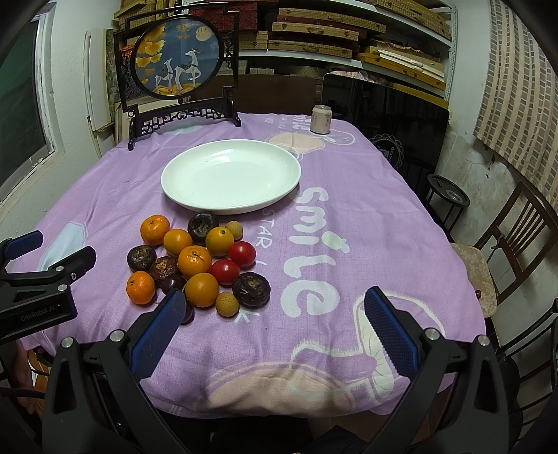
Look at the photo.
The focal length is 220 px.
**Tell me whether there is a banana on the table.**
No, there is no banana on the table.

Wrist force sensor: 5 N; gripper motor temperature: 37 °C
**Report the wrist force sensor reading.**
5 N

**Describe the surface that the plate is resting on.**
It is a table covered with a purple cloth that has pale lettering and designs on it.

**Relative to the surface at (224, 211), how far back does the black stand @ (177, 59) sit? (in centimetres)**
17.3 centimeters

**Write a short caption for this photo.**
Robot gripper facing a cluttered table

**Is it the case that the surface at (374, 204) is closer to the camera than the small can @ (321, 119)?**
yes

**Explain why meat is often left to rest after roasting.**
Resting lets the juices redistribute so that the meat stays moist when it is cut.

